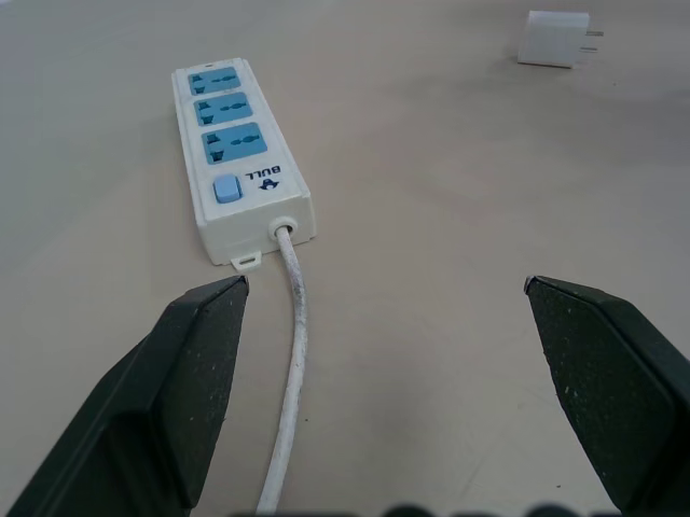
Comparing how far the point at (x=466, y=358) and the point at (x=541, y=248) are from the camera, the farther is the point at (x=541, y=248).
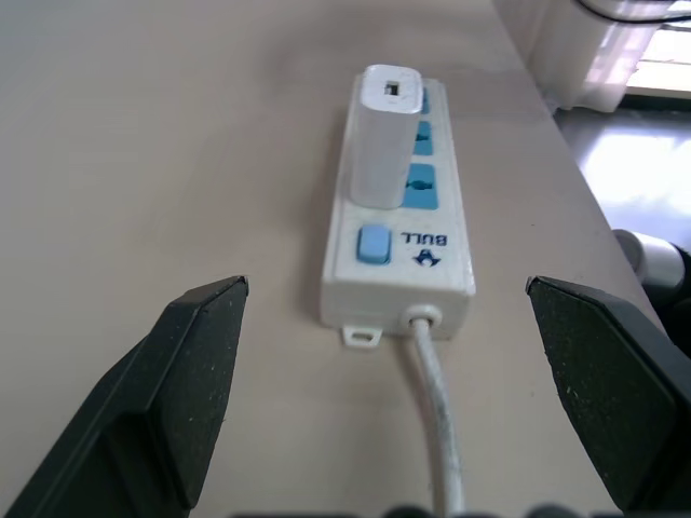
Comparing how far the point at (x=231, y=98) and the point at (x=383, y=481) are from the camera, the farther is the point at (x=231, y=98).
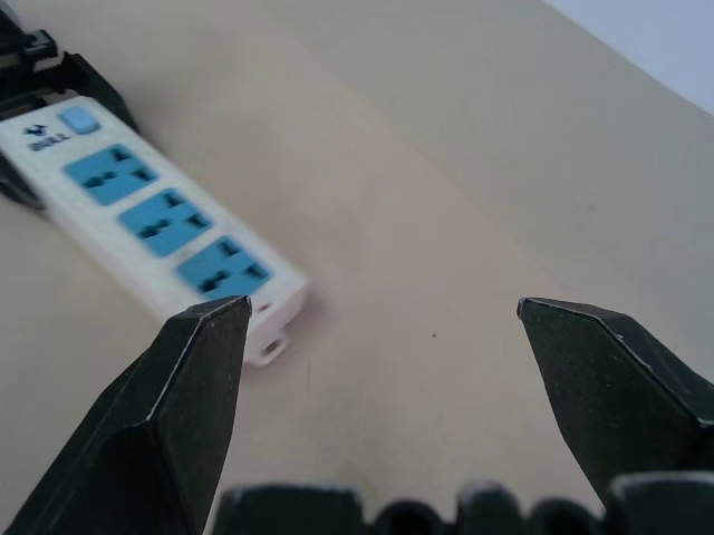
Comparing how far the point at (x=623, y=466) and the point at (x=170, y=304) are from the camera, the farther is the point at (x=170, y=304).
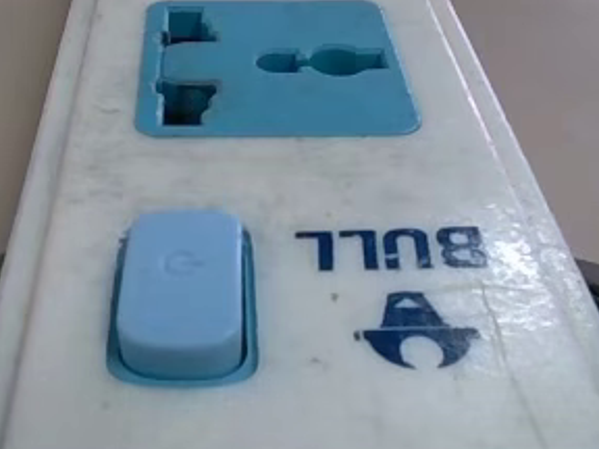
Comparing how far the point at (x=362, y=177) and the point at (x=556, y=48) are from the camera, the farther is the point at (x=556, y=48).
